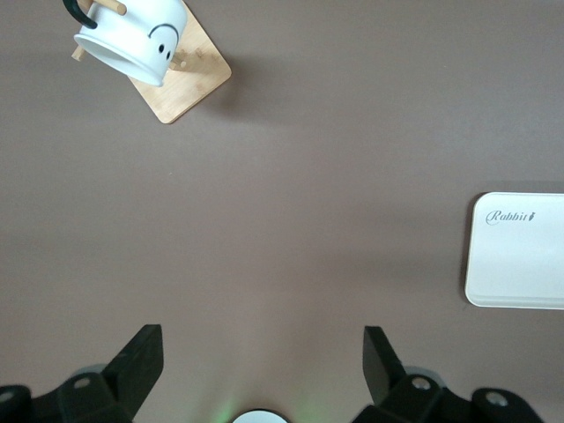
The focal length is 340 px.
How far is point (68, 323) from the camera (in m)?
0.708
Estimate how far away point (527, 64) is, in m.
0.591
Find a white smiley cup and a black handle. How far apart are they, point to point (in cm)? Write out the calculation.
White smiley cup: pixel (136, 41), depth ≈ 33.6 cm
Black handle: pixel (85, 21), depth ≈ 31.7 cm
Difference in the image plane ≈ 4.1 cm
Depth difference = 33.6 - 31.7 = 1.9 cm
Straight-line distance = √(difference in the image plane² + depth difference²) = √(4.1² + 1.9²) = 4.5 cm
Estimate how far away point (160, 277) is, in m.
0.683
